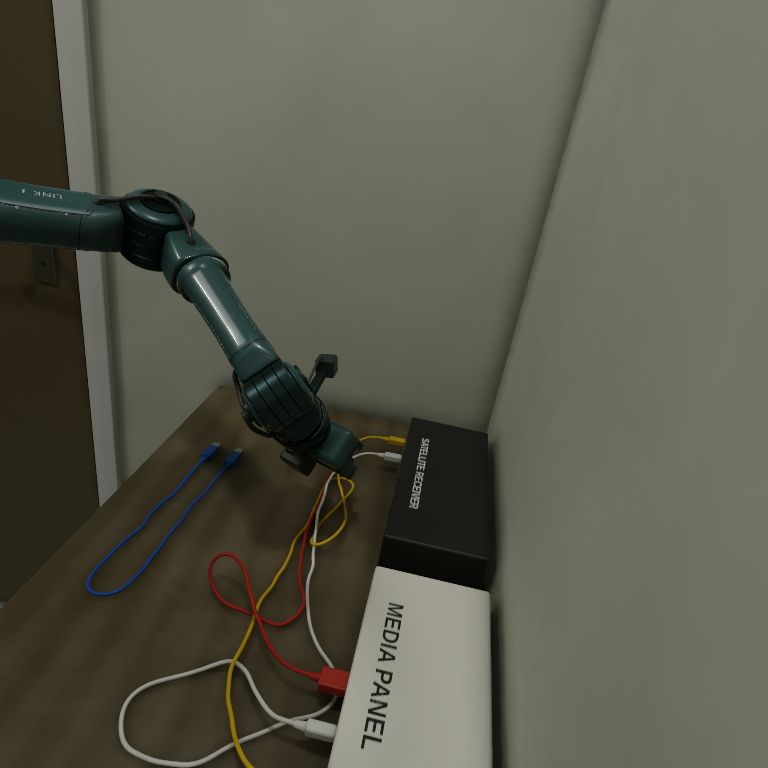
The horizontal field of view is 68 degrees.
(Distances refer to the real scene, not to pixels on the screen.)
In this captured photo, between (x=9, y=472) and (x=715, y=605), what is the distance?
1448 millimetres

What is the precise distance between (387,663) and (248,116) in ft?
2.582

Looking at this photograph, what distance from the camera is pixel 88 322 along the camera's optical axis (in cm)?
106.2

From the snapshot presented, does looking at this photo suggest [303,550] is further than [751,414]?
Yes

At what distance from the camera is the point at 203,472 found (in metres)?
0.833

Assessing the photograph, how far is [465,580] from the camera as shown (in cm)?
68.4

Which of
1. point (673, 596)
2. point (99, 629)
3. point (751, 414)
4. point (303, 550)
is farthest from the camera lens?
point (303, 550)

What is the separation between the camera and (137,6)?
0.832 m

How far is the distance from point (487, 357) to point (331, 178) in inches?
15.45

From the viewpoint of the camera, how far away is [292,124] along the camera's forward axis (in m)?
0.868

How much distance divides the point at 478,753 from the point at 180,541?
425 millimetres

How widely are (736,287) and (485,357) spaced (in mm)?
729

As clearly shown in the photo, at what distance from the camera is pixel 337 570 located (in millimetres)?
703

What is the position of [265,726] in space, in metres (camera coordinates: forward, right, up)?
(0.520, -0.109, -0.315)

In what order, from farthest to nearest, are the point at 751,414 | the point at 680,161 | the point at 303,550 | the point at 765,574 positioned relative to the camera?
the point at 303,550 > the point at 680,161 > the point at 751,414 > the point at 765,574

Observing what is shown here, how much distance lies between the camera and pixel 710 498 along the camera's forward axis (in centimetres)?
23.6

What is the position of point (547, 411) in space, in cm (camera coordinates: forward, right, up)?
(57.6, 16.7, -2.8)

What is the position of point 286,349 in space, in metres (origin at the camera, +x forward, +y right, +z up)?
(1.034, -0.178, 0.063)

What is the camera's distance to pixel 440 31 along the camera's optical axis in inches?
30.92

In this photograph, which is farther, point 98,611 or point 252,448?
point 252,448

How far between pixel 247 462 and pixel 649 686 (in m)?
0.699

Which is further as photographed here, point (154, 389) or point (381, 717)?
point (154, 389)

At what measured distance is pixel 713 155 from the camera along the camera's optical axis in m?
0.305
